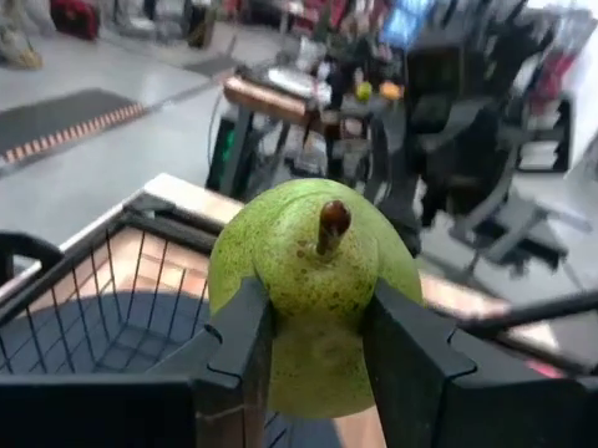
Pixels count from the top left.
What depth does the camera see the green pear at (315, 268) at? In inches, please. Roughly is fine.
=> approximately 4 in
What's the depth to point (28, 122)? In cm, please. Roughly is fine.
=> approximately 256 cm
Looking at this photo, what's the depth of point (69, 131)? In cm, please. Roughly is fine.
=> approximately 261 cm
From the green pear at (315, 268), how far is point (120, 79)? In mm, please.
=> approximately 4254 mm
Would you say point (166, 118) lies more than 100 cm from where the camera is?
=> yes
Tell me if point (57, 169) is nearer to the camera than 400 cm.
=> yes
